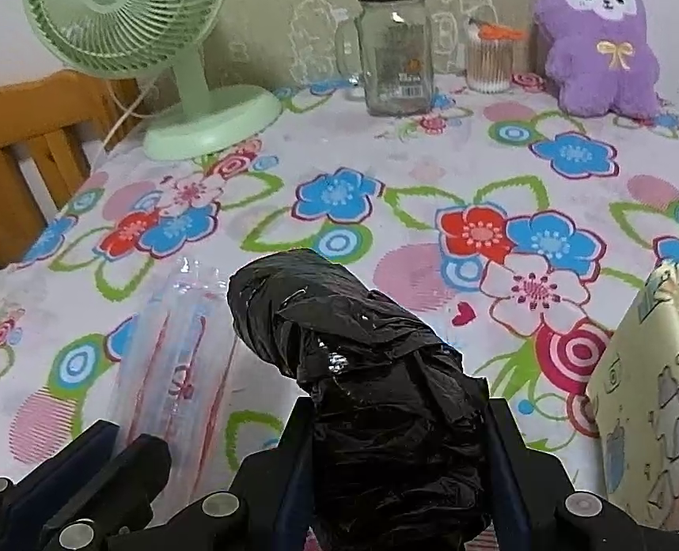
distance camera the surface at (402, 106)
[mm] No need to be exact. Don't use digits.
Four hundred ninety-one millimetres.
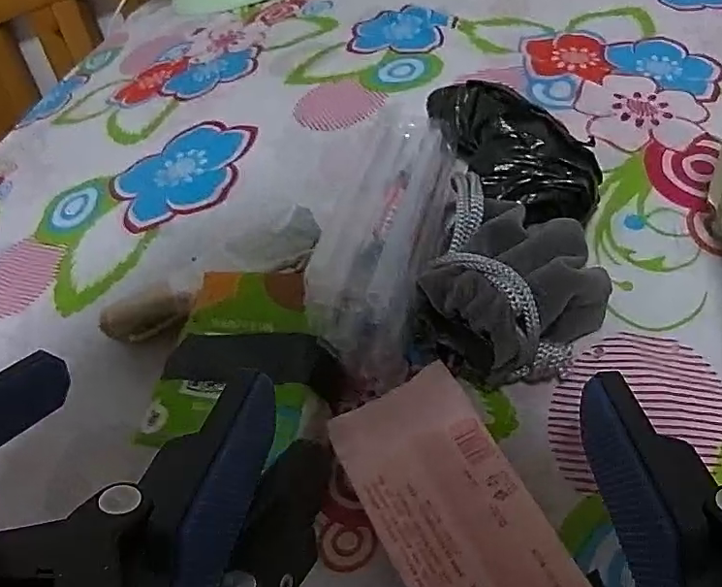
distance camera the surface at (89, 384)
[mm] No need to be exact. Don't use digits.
Two hundred nineteen millimetres.
